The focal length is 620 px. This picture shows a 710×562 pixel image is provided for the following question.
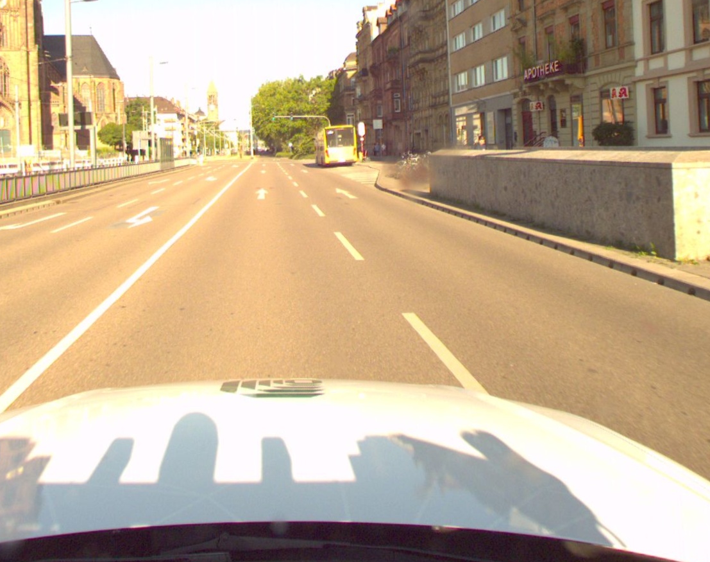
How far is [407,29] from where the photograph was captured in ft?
196

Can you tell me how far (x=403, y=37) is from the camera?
66.9 m

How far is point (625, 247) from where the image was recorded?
9.32 meters

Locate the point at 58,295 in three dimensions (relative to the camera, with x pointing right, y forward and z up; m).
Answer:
(-3.39, 6.85, -0.19)

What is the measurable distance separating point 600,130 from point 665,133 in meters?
2.49

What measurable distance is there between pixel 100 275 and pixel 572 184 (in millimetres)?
7451

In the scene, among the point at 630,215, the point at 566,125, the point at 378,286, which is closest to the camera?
the point at 378,286

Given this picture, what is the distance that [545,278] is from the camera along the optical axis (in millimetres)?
7900

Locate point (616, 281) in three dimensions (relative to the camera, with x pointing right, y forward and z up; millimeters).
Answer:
(2890, 7763, 62)

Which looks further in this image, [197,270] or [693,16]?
[693,16]

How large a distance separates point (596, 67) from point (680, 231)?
2512 centimetres

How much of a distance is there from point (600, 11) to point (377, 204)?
18769 millimetres

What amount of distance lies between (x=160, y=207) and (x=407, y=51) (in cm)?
5441

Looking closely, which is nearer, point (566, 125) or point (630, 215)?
point (630, 215)

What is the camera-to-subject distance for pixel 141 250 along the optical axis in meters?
9.83

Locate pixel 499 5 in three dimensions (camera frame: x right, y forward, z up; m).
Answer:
(9.63, 40.71, 18.06)

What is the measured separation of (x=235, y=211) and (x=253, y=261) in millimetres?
7333

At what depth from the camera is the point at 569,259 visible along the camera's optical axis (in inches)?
359

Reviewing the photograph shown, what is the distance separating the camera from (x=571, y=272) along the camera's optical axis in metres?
8.30

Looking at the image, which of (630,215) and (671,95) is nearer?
(630,215)

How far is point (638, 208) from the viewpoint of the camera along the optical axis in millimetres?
8935

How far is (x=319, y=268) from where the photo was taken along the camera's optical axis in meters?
8.34

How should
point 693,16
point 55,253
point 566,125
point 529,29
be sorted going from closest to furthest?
point 55,253
point 693,16
point 566,125
point 529,29
